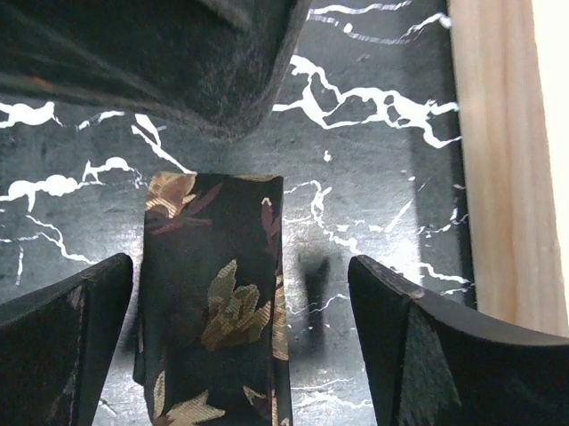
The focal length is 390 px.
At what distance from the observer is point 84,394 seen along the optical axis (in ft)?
0.338

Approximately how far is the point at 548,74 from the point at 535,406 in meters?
0.116

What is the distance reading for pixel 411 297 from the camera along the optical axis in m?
0.099

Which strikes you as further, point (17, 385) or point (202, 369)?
point (202, 369)

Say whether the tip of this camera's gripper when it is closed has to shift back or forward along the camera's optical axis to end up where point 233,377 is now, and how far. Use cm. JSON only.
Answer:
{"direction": "back", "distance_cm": 3.0}

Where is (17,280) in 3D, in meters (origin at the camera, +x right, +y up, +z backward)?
(-0.114, -0.029, -0.155)

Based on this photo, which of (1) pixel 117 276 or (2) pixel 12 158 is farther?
(2) pixel 12 158

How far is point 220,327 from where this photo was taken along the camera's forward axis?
0.117 m

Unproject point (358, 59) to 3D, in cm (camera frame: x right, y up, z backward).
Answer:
(3.3, 7.0, -17.8)

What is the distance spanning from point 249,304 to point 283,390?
0.061 m

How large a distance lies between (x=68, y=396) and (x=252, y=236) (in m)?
0.066

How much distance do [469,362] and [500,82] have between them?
0.404 ft

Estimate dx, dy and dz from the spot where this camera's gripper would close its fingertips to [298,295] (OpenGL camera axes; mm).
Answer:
(24, -17, -20)

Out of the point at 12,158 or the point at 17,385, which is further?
the point at 12,158

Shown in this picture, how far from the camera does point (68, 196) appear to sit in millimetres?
160

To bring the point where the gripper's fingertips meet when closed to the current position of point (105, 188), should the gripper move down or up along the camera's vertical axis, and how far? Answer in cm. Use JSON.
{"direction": "up", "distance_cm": 3.0}

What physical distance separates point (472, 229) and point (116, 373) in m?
0.166

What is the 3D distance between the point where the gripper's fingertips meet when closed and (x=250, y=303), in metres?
0.032

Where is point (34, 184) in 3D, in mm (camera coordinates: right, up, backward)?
(-108, 13, -159)

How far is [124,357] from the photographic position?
0.517 ft

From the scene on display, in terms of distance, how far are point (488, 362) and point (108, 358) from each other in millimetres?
110

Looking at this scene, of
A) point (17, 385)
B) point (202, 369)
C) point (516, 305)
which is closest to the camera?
point (17, 385)

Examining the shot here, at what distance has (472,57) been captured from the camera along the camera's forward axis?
0.169m

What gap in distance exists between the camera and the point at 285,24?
64 millimetres

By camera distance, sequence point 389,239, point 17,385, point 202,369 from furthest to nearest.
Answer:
point 389,239 → point 202,369 → point 17,385

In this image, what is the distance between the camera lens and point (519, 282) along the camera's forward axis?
148 mm

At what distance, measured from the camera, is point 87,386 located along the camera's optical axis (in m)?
0.106
